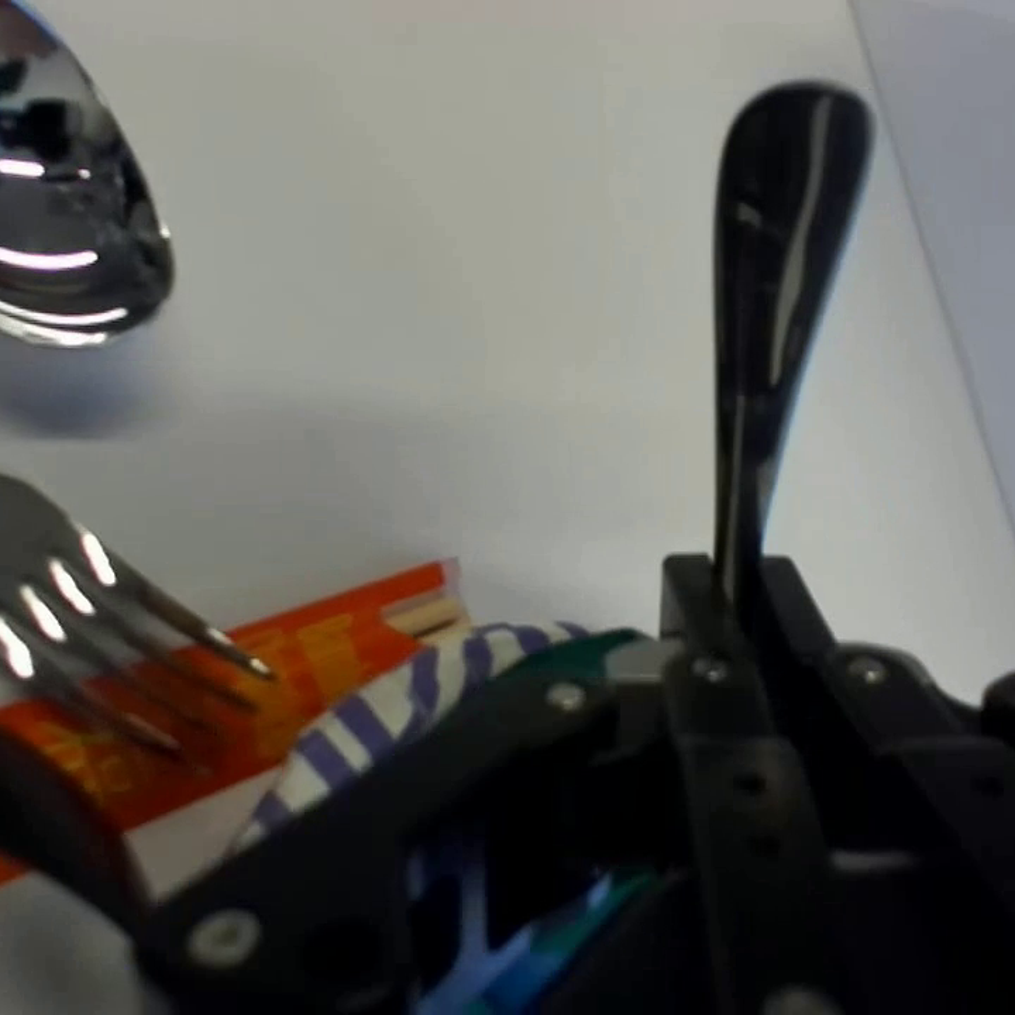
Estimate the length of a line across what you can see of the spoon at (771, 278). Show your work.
True size ≈ 6.8 cm
Edge pixels: (716, 558), (811, 82)
Size in pixels = √((811 - 716)² + (558 - 82)²) = 485 px
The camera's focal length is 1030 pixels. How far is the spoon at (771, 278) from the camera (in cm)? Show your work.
Distance = focal length × true size / size in pixels = 1030 × 6.8 / 485 = 14.4 cm
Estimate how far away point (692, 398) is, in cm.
28.0
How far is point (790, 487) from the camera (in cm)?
29.3
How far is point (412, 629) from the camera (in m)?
0.216
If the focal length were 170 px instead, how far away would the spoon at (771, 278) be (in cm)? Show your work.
Distance = focal length × true size / size in pixels = 170 × 6.8 / 485 = 2.4 cm
